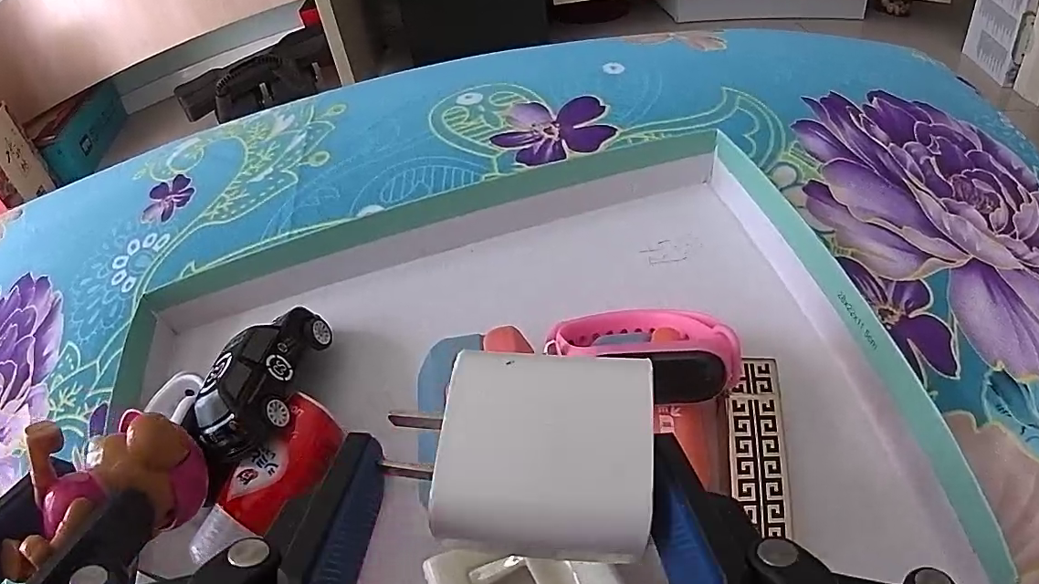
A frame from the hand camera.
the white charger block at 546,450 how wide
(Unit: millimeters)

41 mm

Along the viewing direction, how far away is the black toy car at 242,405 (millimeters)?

172 mm

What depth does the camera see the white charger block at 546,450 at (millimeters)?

103 mm

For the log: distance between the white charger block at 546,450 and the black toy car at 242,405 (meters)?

0.119 m

